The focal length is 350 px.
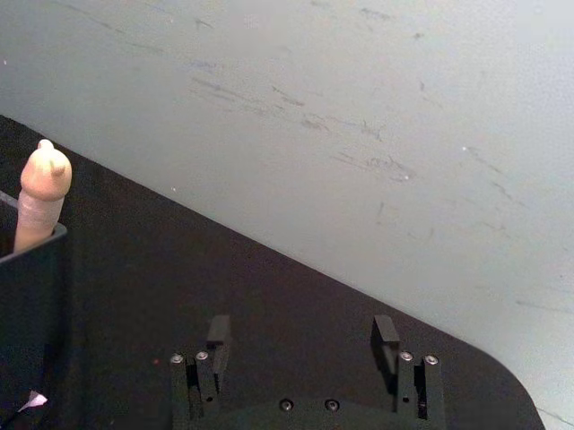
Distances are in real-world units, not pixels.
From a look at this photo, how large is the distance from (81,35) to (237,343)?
0.414 meters

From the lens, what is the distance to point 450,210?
15.10 inches

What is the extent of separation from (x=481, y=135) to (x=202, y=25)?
318mm

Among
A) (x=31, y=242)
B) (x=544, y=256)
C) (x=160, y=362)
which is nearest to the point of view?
(x=31, y=242)

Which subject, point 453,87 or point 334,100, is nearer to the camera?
point 453,87

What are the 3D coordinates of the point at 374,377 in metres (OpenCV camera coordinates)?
(0.085, 0.155, 0.335)

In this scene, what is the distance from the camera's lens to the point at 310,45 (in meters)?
0.364

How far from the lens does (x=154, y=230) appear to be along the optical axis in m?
0.401

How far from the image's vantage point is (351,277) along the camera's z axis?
0.444 m

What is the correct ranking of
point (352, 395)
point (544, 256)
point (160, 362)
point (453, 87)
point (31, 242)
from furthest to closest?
point (544, 256), point (453, 87), point (352, 395), point (160, 362), point (31, 242)

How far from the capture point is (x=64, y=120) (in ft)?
1.588

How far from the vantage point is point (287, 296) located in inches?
15.17

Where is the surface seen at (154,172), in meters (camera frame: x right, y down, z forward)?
(-0.174, -0.057, 0.472)

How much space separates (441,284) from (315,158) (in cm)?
21.1

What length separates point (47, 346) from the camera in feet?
0.848

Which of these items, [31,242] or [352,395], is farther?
[352,395]

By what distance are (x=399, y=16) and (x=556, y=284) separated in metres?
0.326

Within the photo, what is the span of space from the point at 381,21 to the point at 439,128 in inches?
4.73

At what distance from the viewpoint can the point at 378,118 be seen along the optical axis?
1.217 feet

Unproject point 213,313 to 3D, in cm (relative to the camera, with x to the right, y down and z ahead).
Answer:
(-6.8, 9.3, 33.4)

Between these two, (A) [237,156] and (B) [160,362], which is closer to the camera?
(B) [160,362]

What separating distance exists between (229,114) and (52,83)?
0.258 m

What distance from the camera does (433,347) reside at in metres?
0.395
